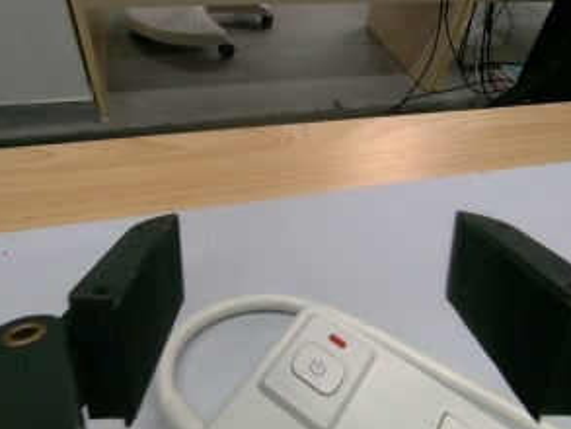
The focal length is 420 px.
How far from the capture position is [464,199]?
264 millimetres

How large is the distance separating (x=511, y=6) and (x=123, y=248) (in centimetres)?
252.0

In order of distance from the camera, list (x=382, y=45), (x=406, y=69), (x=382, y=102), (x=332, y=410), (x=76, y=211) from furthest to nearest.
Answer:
(x=382, y=45)
(x=406, y=69)
(x=382, y=102)
(x=76, y=211)
(x=332, y=410)

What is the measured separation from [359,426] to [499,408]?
0.059m

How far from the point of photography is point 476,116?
37.6 centimetres

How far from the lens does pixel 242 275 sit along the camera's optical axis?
0.207 metres

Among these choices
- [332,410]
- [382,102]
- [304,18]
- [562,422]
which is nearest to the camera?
[332,410]

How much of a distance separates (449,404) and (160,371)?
0.107 metres

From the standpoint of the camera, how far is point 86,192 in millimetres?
263

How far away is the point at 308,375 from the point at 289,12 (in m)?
2.186

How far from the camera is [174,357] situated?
16.8 centimetres

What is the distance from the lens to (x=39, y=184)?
0.263m

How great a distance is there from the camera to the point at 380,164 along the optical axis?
31.5 centimetres

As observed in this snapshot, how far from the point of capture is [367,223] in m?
0.241

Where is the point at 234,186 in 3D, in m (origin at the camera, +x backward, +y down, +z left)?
(-0.281, -0.019, 0.034)

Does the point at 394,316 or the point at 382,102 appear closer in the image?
the point at 394,316

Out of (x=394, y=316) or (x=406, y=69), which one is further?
(x=406, y=69)

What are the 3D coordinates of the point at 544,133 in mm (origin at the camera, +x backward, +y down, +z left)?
(-369, -70, -223)

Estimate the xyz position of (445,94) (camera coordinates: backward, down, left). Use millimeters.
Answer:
(-1644, -462, -614)

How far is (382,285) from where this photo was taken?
0.212 meters

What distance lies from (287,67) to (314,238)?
1574 mm

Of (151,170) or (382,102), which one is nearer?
(151,170)

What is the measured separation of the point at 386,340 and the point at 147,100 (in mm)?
1424
